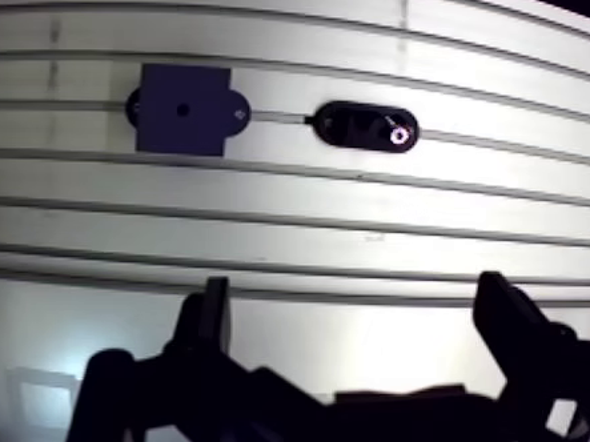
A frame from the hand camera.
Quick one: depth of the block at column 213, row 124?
41.1 centimeters or so.
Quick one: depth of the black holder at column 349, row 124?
48.4 centimeters or so.
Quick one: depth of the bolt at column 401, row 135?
45.6 centimeters or so.
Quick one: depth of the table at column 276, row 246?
51.1 centimeters or so.
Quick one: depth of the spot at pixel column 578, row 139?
53.3 centimeters or so.
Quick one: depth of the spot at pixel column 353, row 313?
52.6 centimeters or so.
